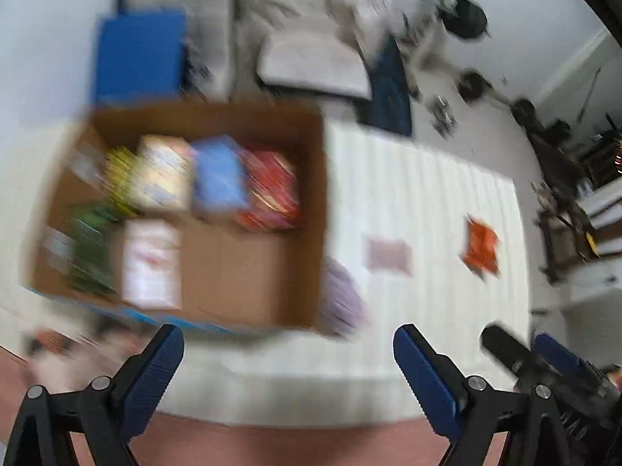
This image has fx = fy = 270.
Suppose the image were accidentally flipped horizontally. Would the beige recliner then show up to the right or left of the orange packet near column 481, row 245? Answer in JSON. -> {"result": "right"}
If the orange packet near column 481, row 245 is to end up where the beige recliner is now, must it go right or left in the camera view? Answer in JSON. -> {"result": "left"}
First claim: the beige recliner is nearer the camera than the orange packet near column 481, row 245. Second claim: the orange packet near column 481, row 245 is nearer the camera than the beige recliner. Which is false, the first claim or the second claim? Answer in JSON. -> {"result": "the first claim"}
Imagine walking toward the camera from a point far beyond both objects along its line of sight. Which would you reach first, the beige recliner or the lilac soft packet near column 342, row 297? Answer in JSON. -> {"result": "the beige recliner"}
